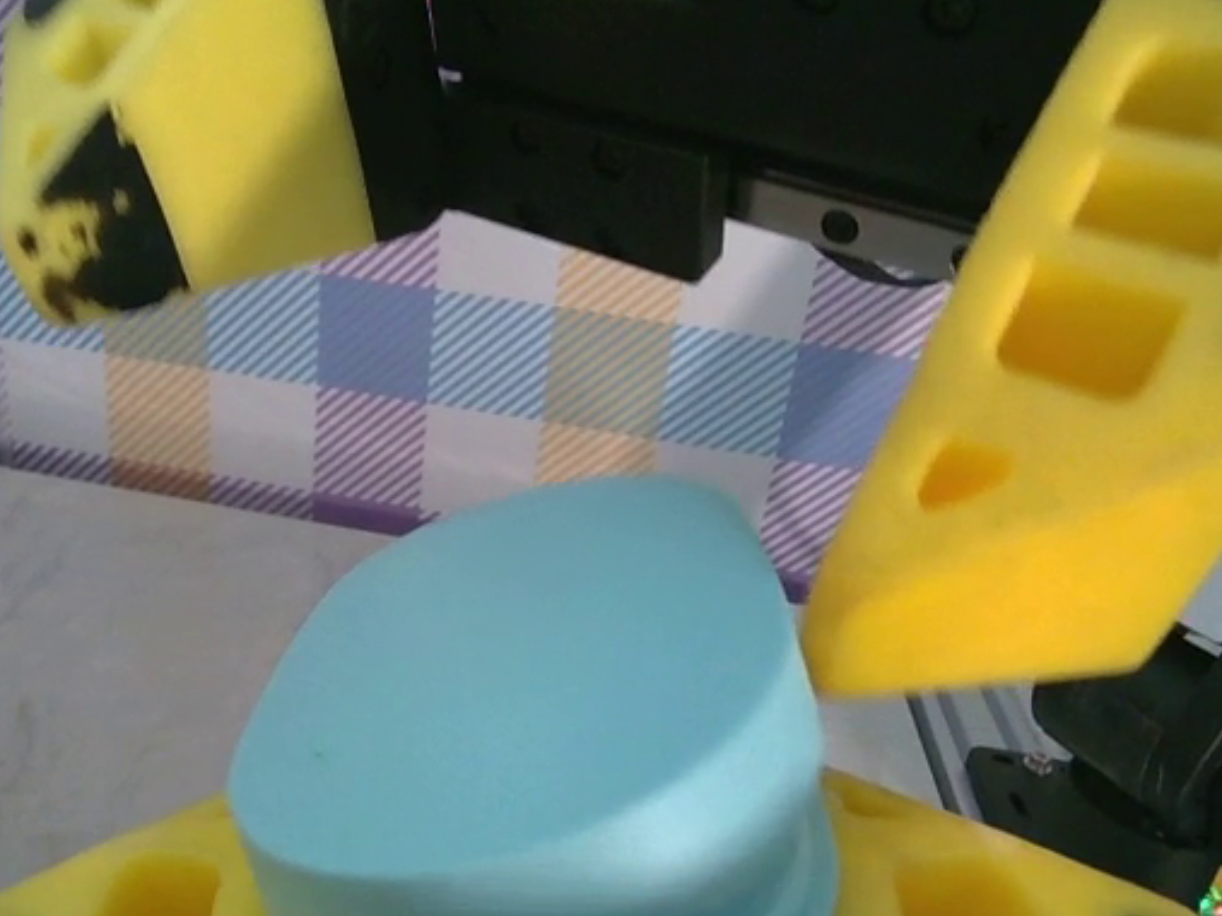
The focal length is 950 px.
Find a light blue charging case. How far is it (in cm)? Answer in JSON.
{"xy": [531, 753], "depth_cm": 6.0}
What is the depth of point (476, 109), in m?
0.155
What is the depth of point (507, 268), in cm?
67.7
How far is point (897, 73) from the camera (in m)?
0.117
